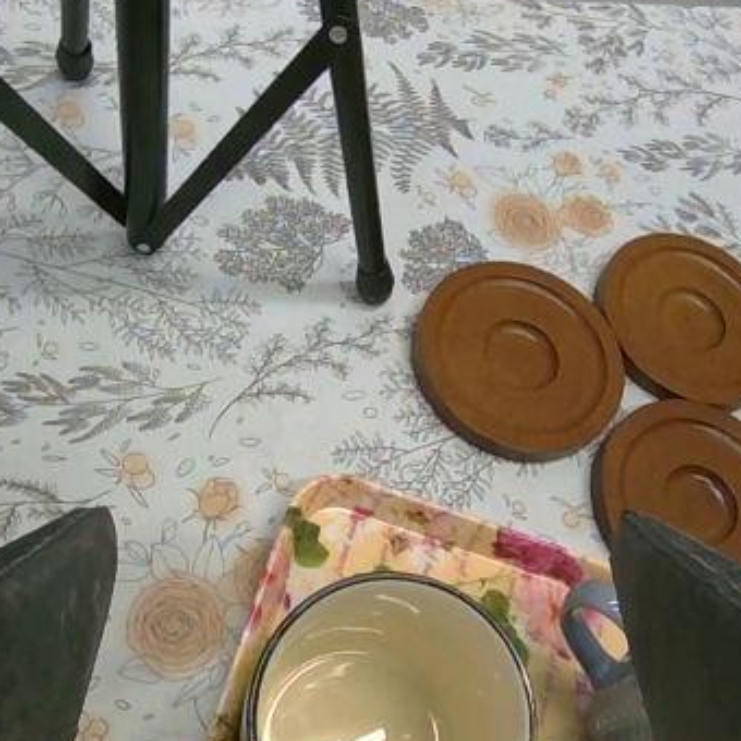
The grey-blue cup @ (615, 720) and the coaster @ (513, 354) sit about 184 mm from each other.
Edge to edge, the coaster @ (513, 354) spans 108 mm.
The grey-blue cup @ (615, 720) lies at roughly 321 mm from the camera.
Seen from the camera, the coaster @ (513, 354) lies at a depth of 430 mm.
